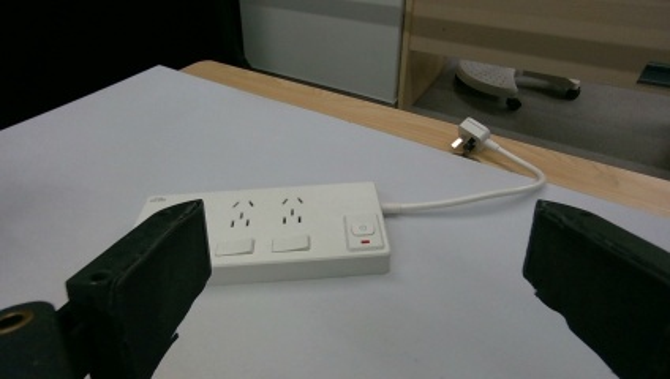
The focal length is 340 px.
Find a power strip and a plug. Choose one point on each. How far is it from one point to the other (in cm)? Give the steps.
Power strip: at (289, 232), depth ≈ 27.9 cm
Plug: at (473, 131), depth ≈ 40.3 cm
Gap in the image plane ≈ 22.4 cm
Depth gap = 40.3 - 27.9 = 12.4 cm
Distance = √(gap in the image plane² + depth gap²) = √(22.4² + 12.4²) = 25.6 cm
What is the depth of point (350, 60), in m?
1.589
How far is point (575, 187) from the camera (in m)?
0.364
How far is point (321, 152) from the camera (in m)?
0.402
